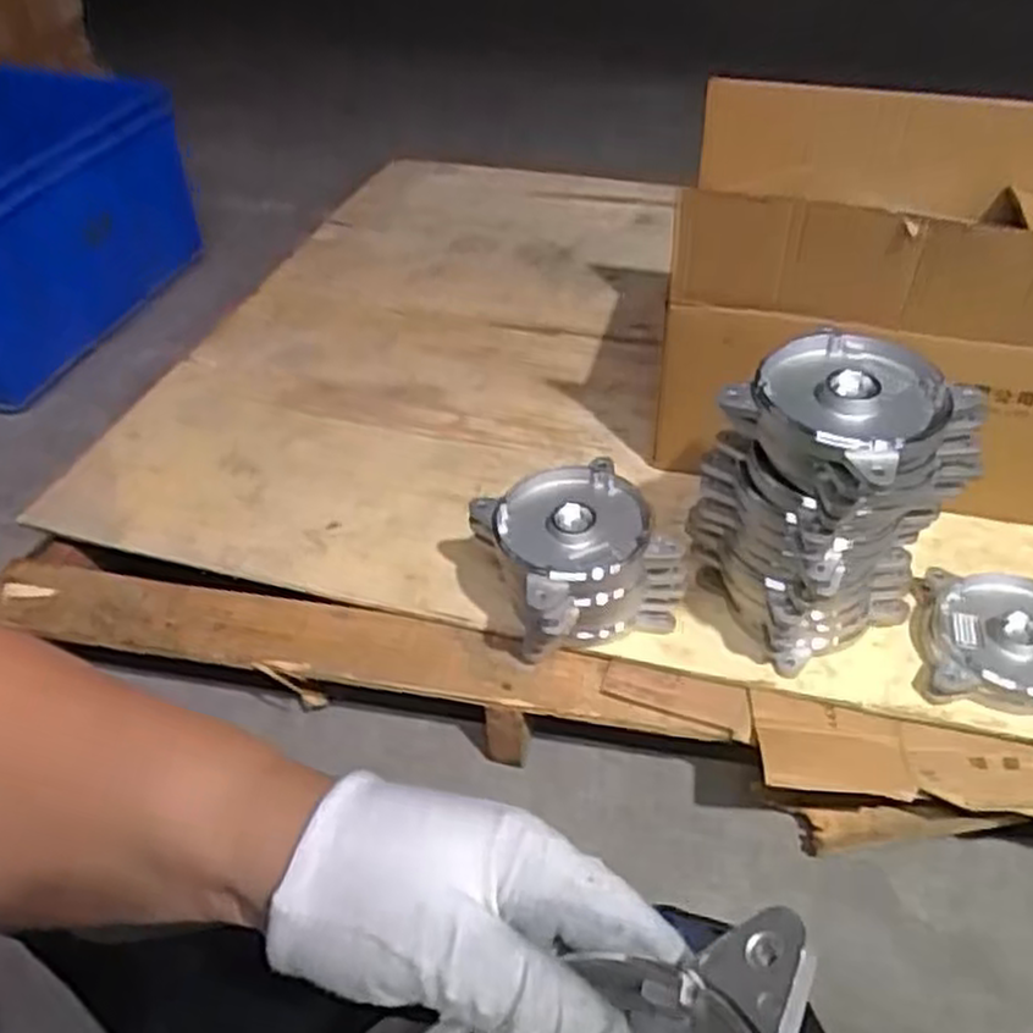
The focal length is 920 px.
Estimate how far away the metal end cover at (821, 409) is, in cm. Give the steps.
Edges: (910, 349), (783, 476)
True size ≈ 13.1 cm
Apparent size = √((910 - 783)² + (476 - 349)²) = 180 px
Depth = focal length × true size / apparent size = 920 × 13.1 / 180 = 67.0 cm
